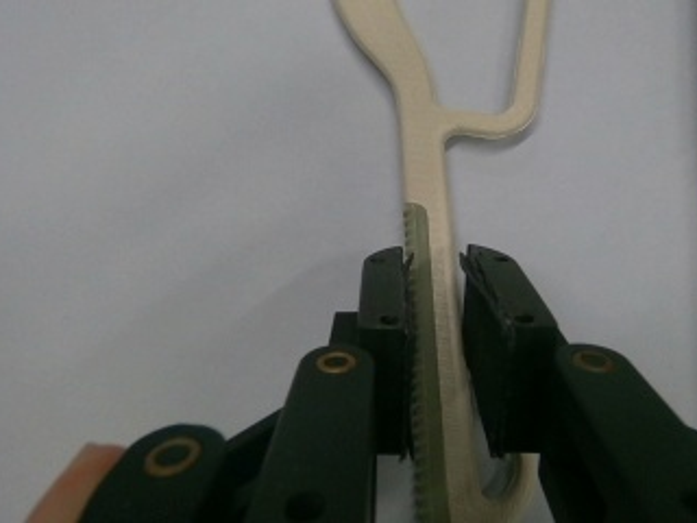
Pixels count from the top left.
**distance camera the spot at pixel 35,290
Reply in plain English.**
That's 123 millimetres.

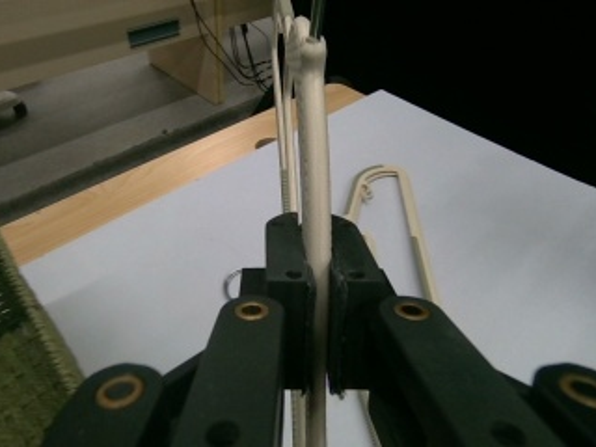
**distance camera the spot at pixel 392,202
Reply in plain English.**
That's 516 millimetres.

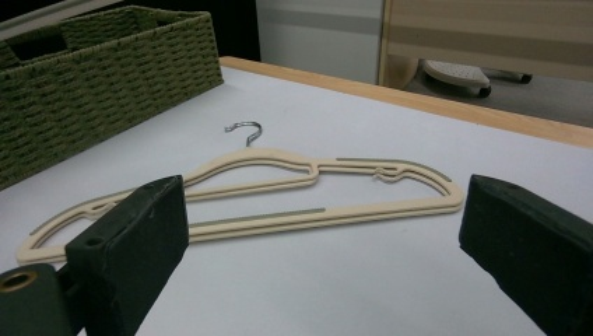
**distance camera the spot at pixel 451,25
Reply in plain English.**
That's 1270 millimetres.

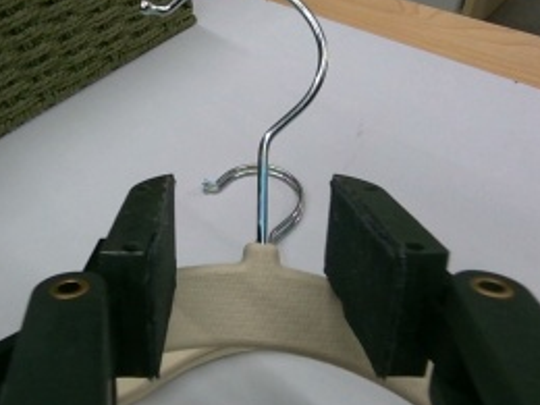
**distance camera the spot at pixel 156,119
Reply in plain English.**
That's 282 millimetres.

